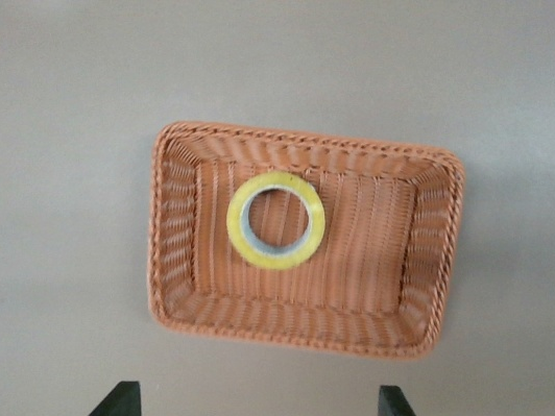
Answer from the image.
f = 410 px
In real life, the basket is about 0.34 m long.
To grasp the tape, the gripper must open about 0.11 m.
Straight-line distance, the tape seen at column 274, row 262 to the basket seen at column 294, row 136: 0.14 m.
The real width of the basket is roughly 0.24 m.
